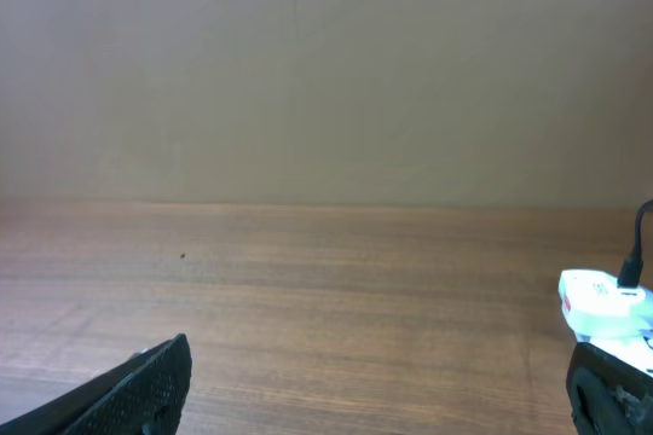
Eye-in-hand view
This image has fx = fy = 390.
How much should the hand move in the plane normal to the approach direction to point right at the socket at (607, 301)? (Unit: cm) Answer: It's 18.5 centimetres right and 12.4 centimetres down.
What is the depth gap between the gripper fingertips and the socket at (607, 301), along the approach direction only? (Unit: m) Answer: Close to 0.190 metres.
